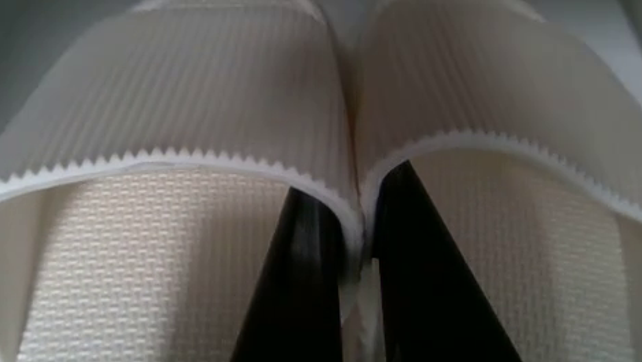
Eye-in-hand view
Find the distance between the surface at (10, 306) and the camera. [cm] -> approx. 11.8 cm
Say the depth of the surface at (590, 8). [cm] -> approx. 19.2 cm
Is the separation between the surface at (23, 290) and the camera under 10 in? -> yep
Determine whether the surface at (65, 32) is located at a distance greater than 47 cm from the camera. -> nope
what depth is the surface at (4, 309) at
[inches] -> approx. 4.6 in
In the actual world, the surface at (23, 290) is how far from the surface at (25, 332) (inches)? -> approx. 0.6 in
